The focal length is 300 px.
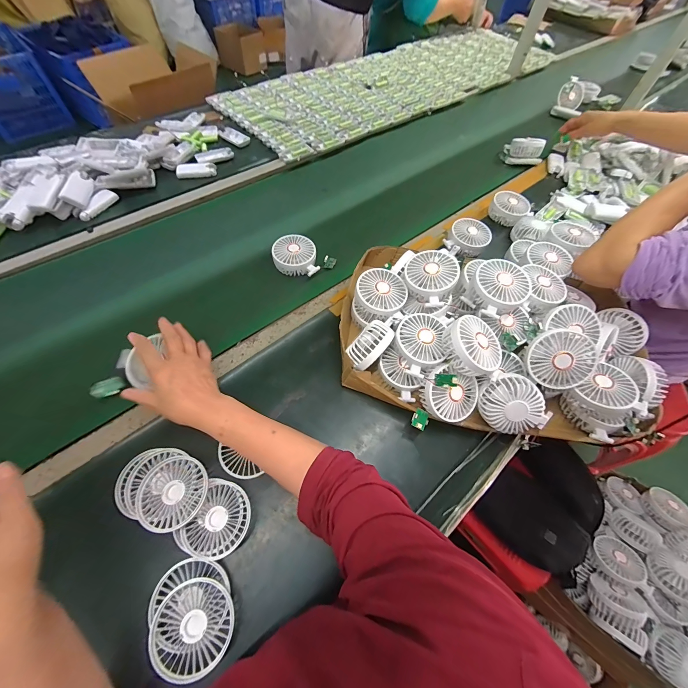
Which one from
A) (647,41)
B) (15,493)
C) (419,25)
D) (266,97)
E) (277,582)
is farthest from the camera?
(647,41)

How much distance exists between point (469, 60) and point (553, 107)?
0.405 m

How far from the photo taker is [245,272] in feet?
2.018

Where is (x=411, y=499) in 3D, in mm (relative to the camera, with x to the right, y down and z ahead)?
(99, 228, 444)

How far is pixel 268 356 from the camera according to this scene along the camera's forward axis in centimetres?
51.2

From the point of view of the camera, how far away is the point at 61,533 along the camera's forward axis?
0.388 metres

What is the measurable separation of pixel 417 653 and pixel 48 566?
46.1 cm

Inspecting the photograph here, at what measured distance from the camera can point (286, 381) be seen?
506 millimetres

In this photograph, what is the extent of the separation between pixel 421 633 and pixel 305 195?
792 mm

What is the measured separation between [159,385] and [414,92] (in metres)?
1.181

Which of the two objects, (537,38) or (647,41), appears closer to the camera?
(537,38)

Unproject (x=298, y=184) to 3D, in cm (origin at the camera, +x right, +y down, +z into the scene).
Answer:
(-11.3, -40.1, 76.3)

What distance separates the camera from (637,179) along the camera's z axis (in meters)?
0.733

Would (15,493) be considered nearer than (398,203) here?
Yes

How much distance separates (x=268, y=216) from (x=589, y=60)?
157.3 cm

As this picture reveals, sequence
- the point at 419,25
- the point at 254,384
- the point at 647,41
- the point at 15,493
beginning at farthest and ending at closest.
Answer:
the point at 647,41 > the point at 419,25 > the point at 254,384 > the point at 15,493

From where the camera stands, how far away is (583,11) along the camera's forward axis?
1.390m

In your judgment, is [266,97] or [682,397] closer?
[682,397]

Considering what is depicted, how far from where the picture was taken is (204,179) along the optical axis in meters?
0.754

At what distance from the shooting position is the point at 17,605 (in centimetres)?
26.7

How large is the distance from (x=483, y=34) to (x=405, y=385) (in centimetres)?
164.4

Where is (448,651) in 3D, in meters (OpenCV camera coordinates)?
(0.055, 0.163, 0.160)

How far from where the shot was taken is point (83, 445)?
0.442 m
